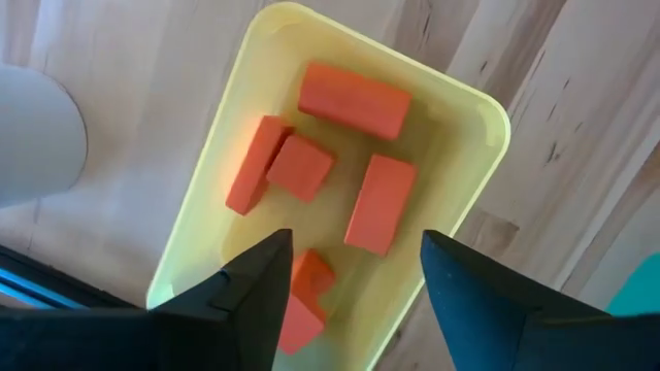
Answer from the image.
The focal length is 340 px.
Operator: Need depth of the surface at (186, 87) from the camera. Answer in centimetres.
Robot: 22.3 cm
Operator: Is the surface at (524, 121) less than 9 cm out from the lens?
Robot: no
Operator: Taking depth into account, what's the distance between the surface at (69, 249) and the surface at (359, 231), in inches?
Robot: 9.2 in
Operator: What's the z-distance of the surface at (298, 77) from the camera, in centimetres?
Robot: 21.4 cm
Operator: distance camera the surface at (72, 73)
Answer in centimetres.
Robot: 23.0 cm
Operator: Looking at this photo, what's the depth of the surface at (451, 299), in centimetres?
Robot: 8.7 cm
